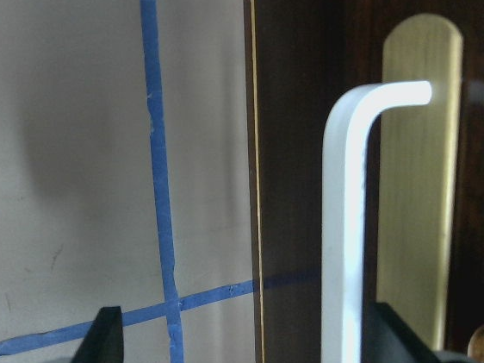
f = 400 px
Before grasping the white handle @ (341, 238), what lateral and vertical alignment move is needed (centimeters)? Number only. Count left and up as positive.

(-3.1, +3.8)

